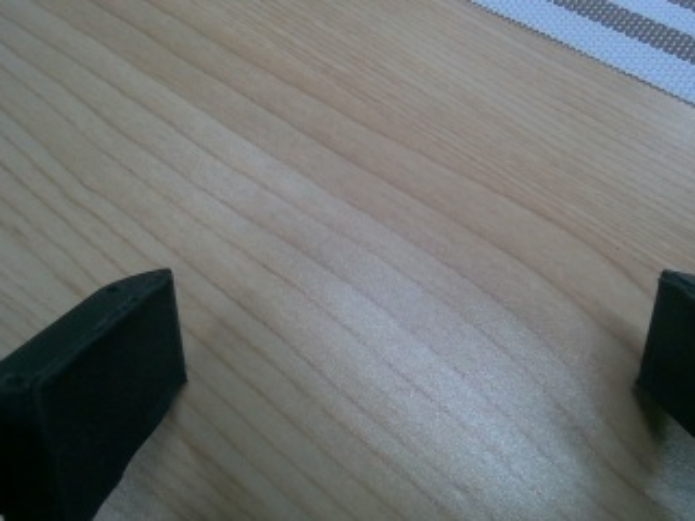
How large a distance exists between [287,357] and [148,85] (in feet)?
0.29

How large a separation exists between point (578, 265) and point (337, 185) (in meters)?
0.06

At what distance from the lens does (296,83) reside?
5.27 inches

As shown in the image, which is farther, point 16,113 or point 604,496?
point 16,113

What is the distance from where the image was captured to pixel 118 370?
6.9 cm

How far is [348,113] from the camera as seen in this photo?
12.8cm

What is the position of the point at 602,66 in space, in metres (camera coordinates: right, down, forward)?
(0.074, -0.056, 0.133)

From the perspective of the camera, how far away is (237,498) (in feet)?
0.30

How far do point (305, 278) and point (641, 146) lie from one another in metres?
0.09

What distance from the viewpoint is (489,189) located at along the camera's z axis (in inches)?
4.58

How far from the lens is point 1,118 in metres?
0.13

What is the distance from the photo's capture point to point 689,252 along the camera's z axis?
10.7 centimetres

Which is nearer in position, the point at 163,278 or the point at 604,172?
the point at 163,278

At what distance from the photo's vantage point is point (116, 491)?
0.09m

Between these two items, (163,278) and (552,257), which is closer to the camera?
(163,278)

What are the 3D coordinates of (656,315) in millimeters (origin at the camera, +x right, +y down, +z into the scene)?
(52, 9, 77)

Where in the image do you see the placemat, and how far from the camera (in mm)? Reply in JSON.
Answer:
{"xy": [659, 33], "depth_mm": 137}

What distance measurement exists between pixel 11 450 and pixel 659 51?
0.568 feet
